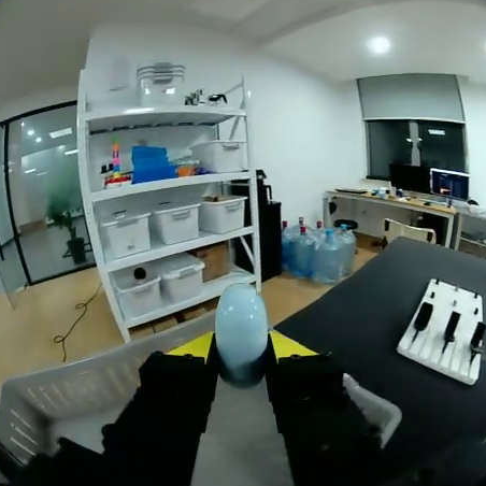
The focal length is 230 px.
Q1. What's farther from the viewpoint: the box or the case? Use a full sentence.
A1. Of the box and the case, the more distant from the viewpoint is the box.

